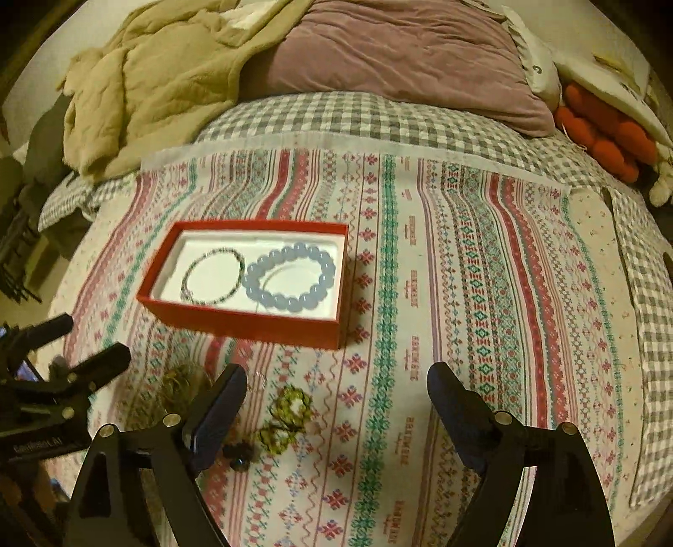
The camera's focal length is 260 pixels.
> From where this photo was taken, how far away is point x=265, y=215? Roughly is fine.
0.29 meters or so.
> From where this photo was taken, how far away is point x=474, y=251? Roughly is fine.
0.26 meters or so.
> From where this photo was taken, how far away is point x=271, y=225? Roughly is fine.
0.22 meters or so.
> From where this photo was taken, how far away is point x=414, y=128? Roughly is fine.
0.34 meters or so.
> From where this photo was taken, how far away is point x=282, y=469? Roughly is fine.
0.17 meters or so.
> From where this photo was taken, how far away is point x=157, y=141? Roughly is fine.
0.35 meters or so.
